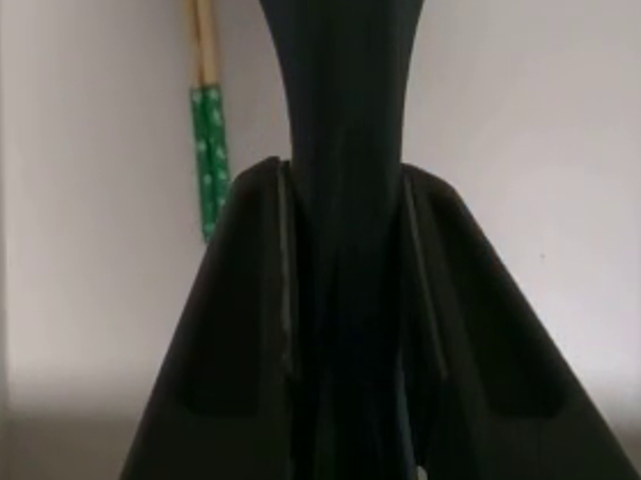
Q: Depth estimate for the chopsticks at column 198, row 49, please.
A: 14.0 in
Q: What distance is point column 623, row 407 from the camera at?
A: 14.9 in
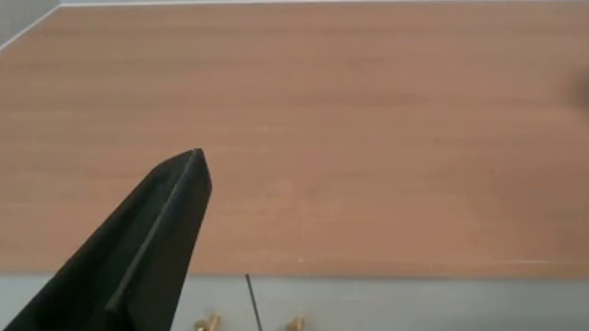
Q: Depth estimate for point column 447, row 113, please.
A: 22.9 in
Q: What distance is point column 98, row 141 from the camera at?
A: 24.1 in
